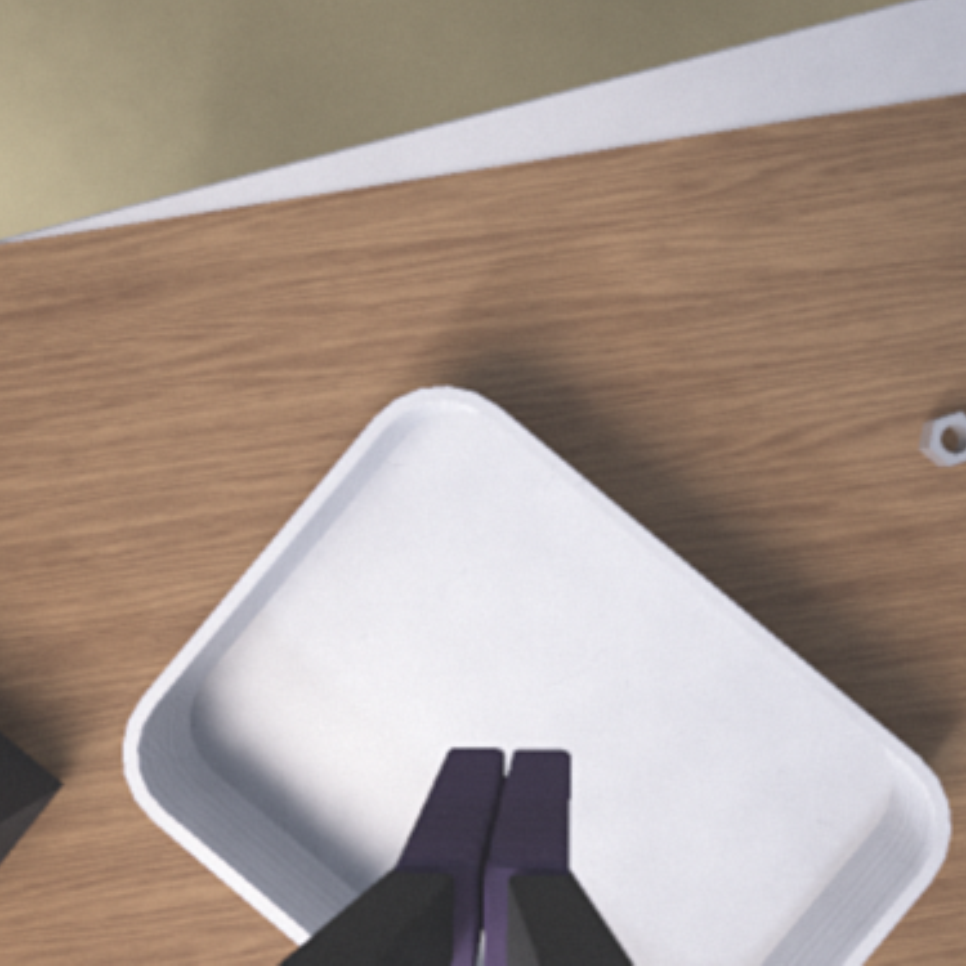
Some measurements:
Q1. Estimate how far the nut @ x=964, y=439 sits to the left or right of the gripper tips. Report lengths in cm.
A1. right by 14.4 cm

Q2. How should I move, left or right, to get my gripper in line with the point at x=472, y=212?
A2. left

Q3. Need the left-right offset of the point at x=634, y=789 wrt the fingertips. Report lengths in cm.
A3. right by 3.1 cm

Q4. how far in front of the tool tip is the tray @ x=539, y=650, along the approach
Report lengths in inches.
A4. 5.7 in

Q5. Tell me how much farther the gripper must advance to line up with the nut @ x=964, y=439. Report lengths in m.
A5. 0.144 m

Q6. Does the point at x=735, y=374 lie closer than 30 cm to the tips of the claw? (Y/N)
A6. Y

